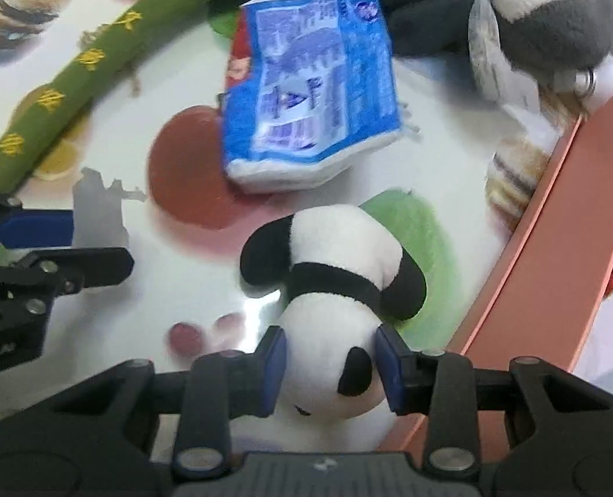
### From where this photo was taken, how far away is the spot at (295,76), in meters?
0.247 meters

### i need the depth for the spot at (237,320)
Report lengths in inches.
8.8 inches

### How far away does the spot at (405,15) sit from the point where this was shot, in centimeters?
27.2 centimeters

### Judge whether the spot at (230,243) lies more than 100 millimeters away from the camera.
yep

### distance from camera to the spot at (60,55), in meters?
0.260 meters

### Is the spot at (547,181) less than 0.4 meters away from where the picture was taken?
yep

